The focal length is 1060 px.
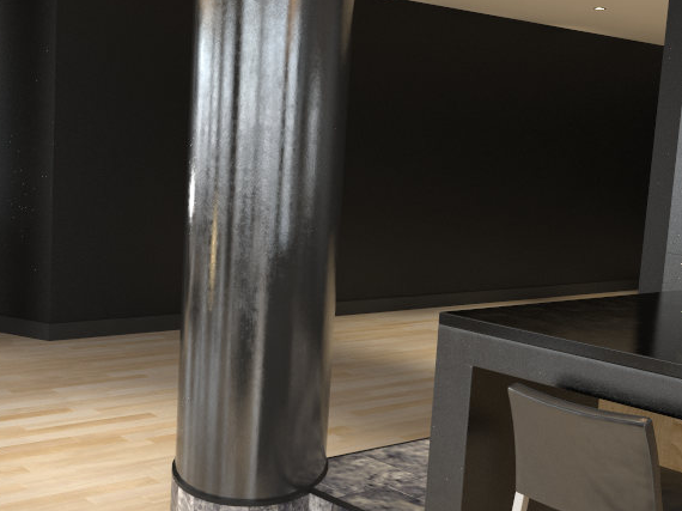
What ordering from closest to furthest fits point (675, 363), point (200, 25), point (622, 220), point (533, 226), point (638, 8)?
point (675, 363)
point (200, 25)
point (638, 8)
point (533, 226)
point (622, 220)

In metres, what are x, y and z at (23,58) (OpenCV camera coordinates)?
(-2.19, -1.36, 7.23)

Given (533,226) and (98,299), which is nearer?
(98,299)

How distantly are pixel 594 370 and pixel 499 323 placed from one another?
0.30 meters

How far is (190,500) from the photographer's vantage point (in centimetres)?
377

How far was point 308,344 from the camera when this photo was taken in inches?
148

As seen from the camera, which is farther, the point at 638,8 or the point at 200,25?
the point at 638,8

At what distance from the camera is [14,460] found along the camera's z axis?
4657mm

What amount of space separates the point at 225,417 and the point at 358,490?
1.99 ft

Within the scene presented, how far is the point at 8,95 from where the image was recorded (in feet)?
24.0

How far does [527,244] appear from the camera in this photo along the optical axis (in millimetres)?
10807

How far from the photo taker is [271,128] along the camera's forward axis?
3.56 metres

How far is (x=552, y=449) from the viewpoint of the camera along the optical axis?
2431 millimetres

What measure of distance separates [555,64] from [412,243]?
2.57 meters

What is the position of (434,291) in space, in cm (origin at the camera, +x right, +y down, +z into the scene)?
(88, 34, 996)

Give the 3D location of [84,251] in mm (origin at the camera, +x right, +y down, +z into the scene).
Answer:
(-1823, -25, 7428)

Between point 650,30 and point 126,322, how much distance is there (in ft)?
20.1

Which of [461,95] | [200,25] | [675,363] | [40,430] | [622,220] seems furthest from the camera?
[622,220]

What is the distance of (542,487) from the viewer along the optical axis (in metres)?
2.49

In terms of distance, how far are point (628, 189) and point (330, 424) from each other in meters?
7.25

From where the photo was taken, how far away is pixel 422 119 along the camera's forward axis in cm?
958

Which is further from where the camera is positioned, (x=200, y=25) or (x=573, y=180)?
(x=573, y=180)

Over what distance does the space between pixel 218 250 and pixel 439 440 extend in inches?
46.8
